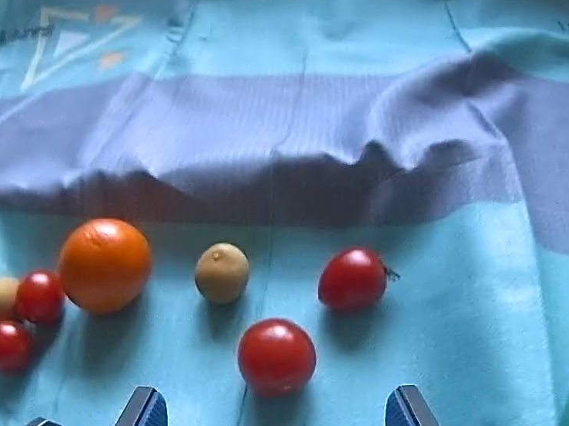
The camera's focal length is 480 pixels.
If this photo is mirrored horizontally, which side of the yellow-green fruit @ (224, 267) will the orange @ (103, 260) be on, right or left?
right
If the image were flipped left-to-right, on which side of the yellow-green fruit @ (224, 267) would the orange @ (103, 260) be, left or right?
right
